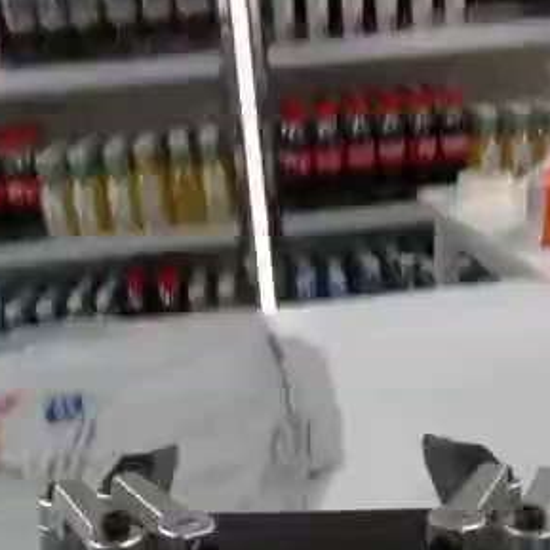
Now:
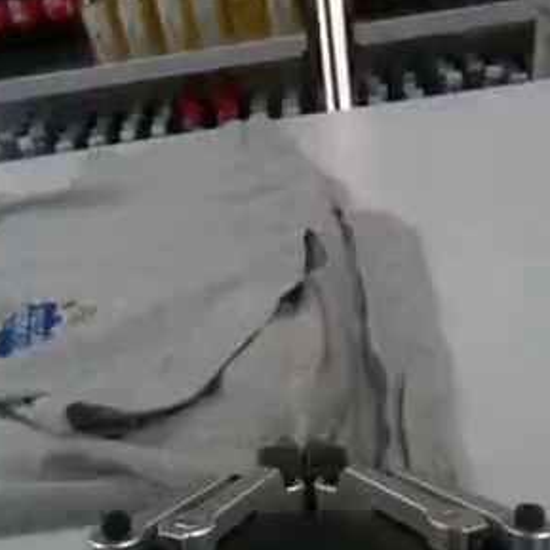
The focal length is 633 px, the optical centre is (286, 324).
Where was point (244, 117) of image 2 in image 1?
[183, 291]
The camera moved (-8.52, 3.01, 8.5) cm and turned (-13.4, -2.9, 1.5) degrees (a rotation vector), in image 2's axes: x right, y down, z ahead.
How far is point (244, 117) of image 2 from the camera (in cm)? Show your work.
In image 1: (183, 291)
Lens distortion: small
With the camera's turn undone = (183, 291) rotated by (13.4, 2.9, -1.5) degrees = (209, 141)
Disparity in x = 209 - 244 = -35 px
Pixels from centre = 209 - 286 = -77 px
Depth = (focal length · move right - pixels from centre · move ahead) / disparity = (633 · (-8.52) - (-77) · 8.5) / (-35) = (-5393.16 - (-654.5)) / (-35) = -4738.66 / (-35) = 135.4 cm
